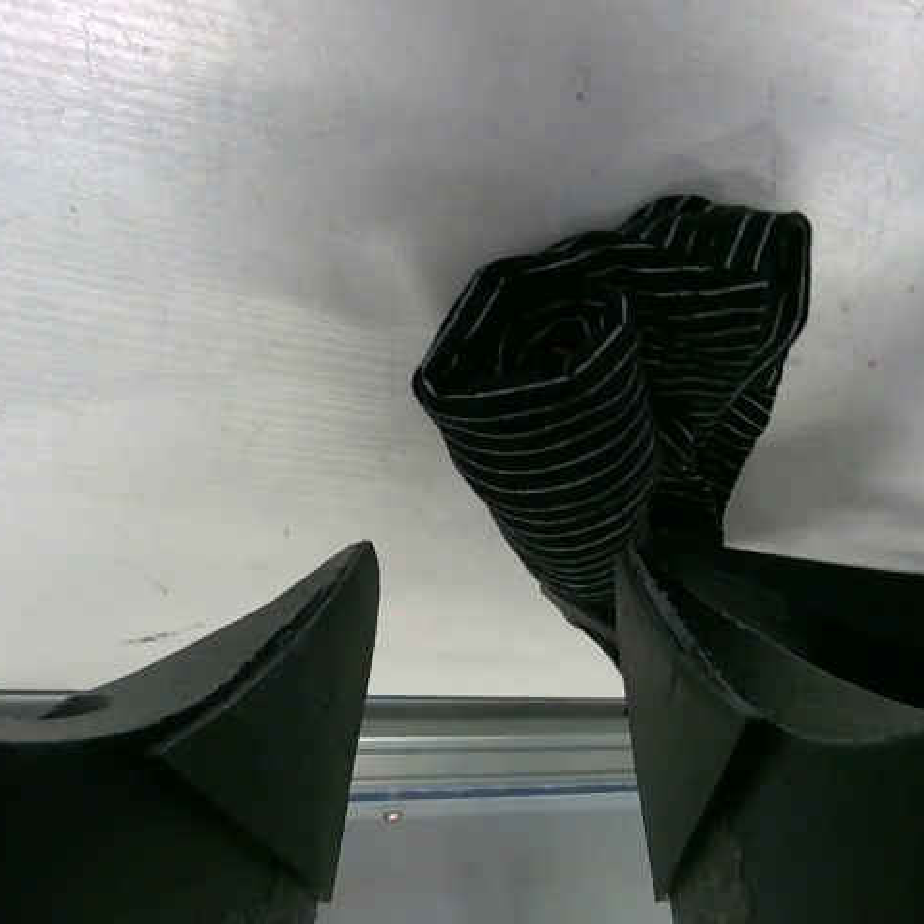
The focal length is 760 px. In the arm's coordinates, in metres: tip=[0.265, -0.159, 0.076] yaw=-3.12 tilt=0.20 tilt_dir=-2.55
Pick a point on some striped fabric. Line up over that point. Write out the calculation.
Striped fabric: pixel (595, 384)
Where the gripper would land: (486, 474)
Gap right in the picture ≈ 0.023 m
Gap up in the picture ≈ 0.022 m
Picture right, in the arm's axes = (cos(yaw), sin(yaw)) = (cos(-3.12), sin(-3.12)) = (-1.000, -0.022)
Picture up, in the arm's axes = (-sin(yaw), cos(yaw)) = (0.022, -1.000)
Move = gap right * picture right + gap up * picture up = 0.023 * (-1.000, -0.022) + 0.022 * (0.022, -1.000) = (-0.023, -0.023) m
Goal = tip + move = (0.265, -0.159) + (-0.023, -0.023) = (0.242, -0.182) m
Distance to move = sqrt((-0.023)^2 + (-0.023)^2) = 0.033 m
Already lined up (within 0.02 m)? 0.033 >= 0.02, so no
